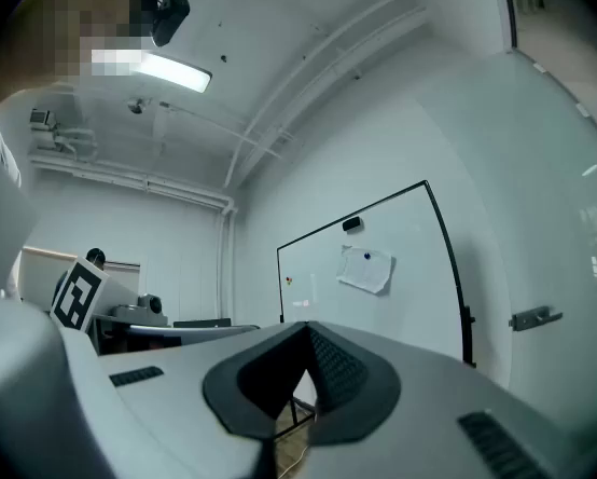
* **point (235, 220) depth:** 273 cm
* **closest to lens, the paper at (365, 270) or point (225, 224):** the paper at (365, 270)
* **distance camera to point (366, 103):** 127 cm
